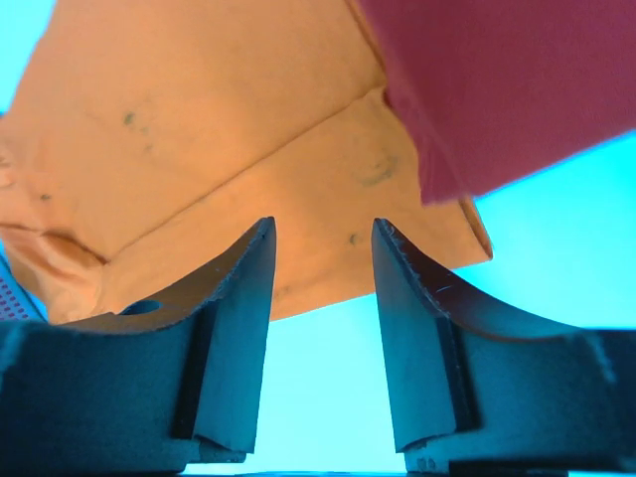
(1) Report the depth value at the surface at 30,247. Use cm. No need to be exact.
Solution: 43 cm
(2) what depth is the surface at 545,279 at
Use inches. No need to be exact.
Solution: 8 in
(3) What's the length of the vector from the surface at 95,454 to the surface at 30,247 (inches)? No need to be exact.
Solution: 19 in
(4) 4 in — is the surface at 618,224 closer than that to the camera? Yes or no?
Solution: No
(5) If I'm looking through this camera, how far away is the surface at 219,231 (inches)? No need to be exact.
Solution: 11 in
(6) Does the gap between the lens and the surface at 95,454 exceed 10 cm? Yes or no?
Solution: No
